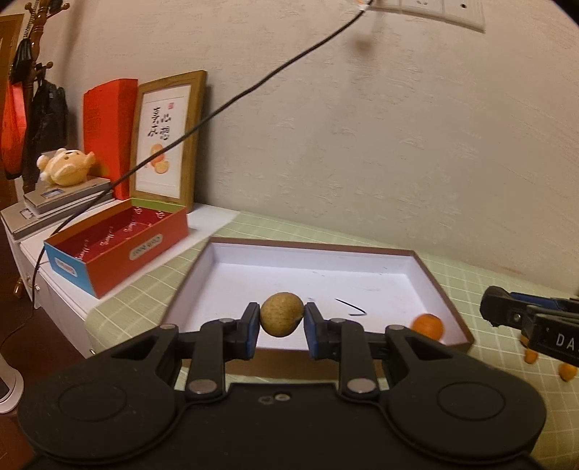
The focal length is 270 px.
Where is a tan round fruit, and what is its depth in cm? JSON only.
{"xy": [282, 310], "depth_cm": 13.9}
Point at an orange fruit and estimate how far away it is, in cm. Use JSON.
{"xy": [429, 325], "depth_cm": 26.2}
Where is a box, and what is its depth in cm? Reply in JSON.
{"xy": [133, 240], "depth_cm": 35.8}
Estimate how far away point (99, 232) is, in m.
0.448
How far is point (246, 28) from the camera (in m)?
0.455
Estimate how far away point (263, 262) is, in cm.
41.1
